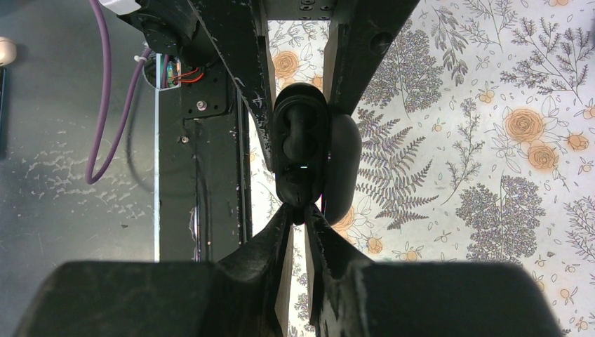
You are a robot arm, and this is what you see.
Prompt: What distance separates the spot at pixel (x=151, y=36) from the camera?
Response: 33.5 cm.

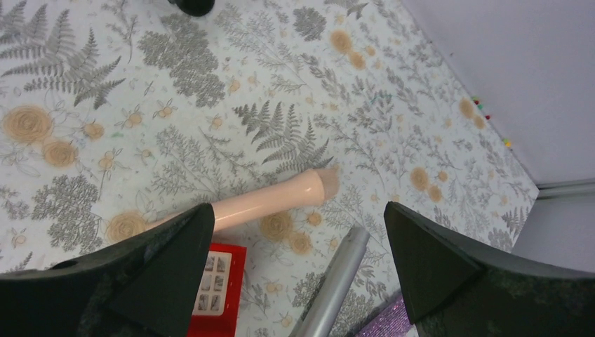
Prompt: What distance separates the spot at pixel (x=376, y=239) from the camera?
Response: 45.7 cm.

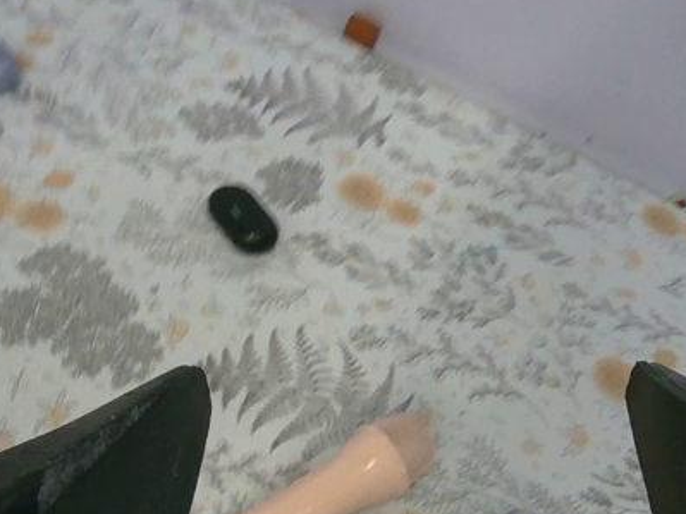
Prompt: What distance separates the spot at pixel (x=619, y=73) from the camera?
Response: 67.7 cm.

